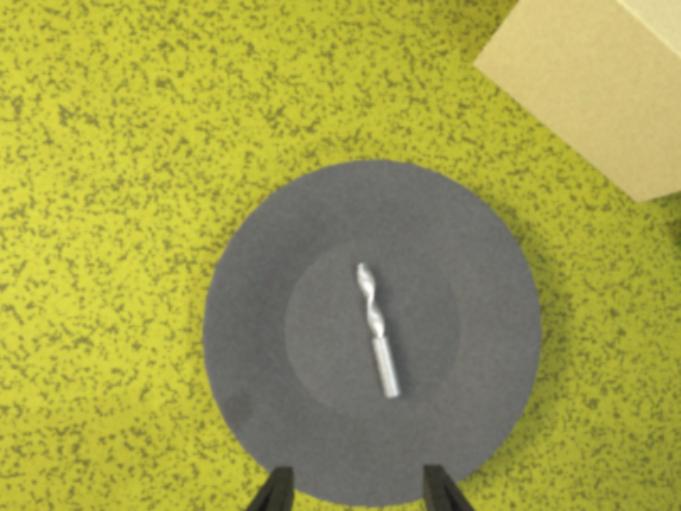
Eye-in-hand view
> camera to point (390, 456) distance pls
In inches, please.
Estimated at 8.6 in.
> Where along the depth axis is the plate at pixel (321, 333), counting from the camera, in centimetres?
Roughly 23.0 cm from the viewpoint.
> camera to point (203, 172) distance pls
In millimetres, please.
236 mm, roughly.
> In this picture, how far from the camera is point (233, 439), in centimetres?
Its depth is about 22.2 cm.
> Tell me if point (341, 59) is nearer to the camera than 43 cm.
Yes.
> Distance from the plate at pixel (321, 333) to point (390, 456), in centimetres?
About 7.7 cm, straight-line.
